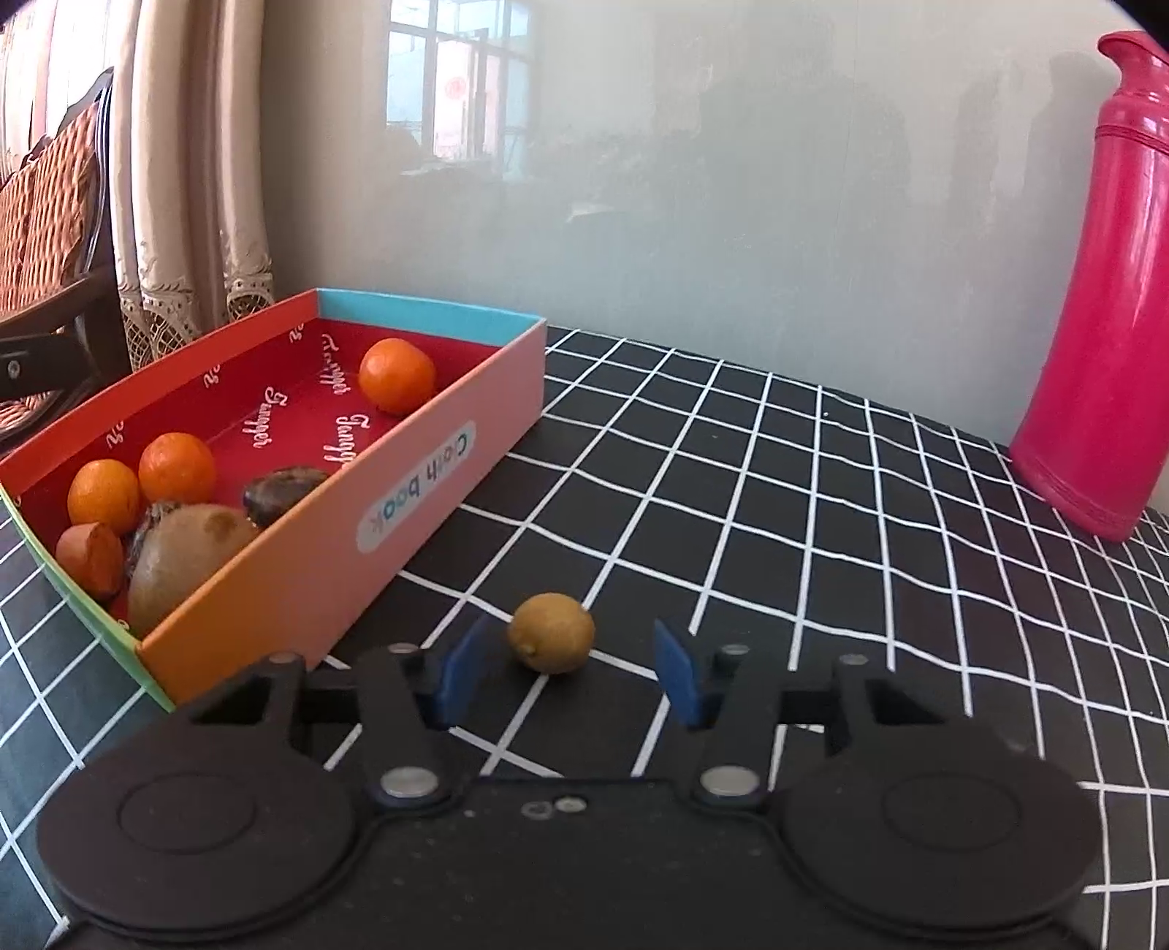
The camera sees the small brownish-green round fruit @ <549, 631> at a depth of 15.7 cm.
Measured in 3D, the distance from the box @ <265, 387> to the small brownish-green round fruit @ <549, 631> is 25.3 cm.
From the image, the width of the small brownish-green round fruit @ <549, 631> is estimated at 2.5 cm.
